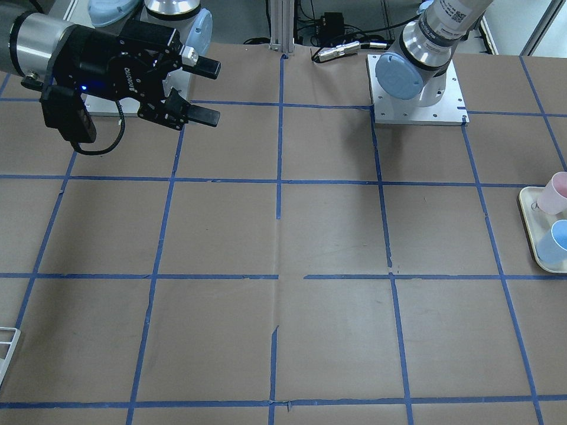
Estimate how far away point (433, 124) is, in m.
1.08
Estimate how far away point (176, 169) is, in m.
0.98
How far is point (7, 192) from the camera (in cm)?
91.7
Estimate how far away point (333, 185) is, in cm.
97.5
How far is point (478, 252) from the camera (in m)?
0.90
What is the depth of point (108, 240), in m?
0.87
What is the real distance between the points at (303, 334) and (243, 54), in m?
0.81
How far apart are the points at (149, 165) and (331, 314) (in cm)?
55.3
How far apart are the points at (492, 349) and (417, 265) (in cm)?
21.3
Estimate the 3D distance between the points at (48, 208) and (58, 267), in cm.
15.3
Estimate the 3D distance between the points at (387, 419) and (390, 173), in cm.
53.6
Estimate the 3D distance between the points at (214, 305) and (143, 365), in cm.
16.1
